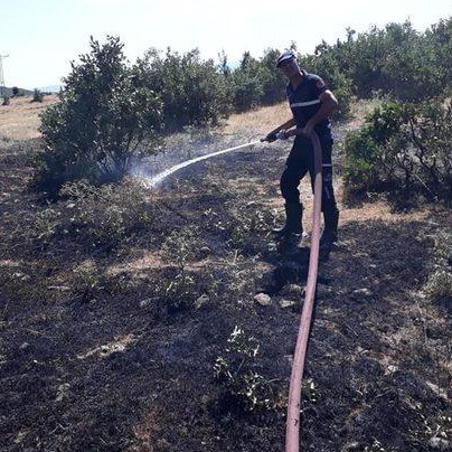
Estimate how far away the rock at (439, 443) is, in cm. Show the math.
Edges: (428, 440), (450, 447)
Physical size ≈ 11.7 cm
Size in pixels = sqrt((450 - 428)^2 + (447 - 440)^2) = 23 px
Focal length ≈ 550 px
Depth = focal length * physical size / size in pixels = 550 * 11.7 / 23 = 279.8 cm
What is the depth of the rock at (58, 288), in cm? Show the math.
Edges: (47, 288), (70, 288)
Physical size ≈ 20.4 cm
Size in pixels = 70 - 47 = 23 px
Depth = focal length * physical size / size in pixels = 550 * 20.4 / 23 = 487.8 cm
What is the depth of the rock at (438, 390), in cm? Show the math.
Edges: (425, 382), (448, 398)
Physical size ≈ 16.5 cm
Size in pixels = sqrt((448 - 425)^2 + (398 - 382)^2) = 28 px
Depth = focal length * physical size / size in pixels = 550 * 16.5 / 28 = 324.1 cm
